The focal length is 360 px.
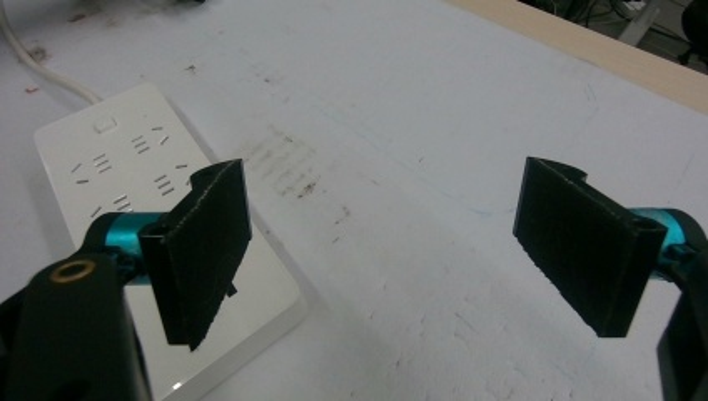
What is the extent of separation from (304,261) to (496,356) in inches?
4.69

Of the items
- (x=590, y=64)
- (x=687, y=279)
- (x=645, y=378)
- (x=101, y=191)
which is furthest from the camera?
(x=590, y=64)

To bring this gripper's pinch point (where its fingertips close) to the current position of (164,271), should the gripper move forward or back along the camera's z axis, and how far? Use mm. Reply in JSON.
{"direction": "back", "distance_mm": 40}

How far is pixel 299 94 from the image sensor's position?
0.307m

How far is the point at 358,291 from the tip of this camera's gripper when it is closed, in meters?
0.110

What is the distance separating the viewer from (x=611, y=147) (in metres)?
0.267

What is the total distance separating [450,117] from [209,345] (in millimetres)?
228

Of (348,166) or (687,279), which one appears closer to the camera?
(687,279)

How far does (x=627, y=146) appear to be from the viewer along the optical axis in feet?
0.876

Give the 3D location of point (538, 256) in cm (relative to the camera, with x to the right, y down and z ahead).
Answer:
(5.2, 1.6, 10.1)

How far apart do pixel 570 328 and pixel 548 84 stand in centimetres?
20.6

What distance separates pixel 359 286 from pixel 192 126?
0.616 ft

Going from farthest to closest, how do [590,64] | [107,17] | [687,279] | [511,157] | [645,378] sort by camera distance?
1. [107,17]
2. [590,64]
3. [511,157]
4. [645,378]
5. [687,279]

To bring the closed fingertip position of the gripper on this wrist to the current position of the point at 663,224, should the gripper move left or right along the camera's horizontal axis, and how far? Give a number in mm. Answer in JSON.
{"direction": "right", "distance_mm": 60}

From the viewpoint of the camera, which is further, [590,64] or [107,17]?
[107,17]

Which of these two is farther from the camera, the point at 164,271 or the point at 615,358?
the point at 615,358

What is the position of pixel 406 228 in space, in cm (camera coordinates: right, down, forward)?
(3.4, 1.8, 23.4)

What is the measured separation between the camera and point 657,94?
29.7 centimetres

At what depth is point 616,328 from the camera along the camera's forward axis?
7.9 centimetres

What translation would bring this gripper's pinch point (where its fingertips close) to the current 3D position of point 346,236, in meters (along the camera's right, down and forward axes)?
(-0.013, 0.017, 0.119)

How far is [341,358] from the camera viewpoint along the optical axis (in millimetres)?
192

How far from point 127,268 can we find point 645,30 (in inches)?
69.96

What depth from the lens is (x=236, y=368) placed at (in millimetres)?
185

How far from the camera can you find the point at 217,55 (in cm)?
33.9

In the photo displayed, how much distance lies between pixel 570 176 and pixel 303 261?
16.3cm

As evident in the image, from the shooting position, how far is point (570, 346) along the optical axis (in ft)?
0.631

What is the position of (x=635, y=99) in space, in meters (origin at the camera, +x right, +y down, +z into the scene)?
(0.230, -0.082, 0.294)
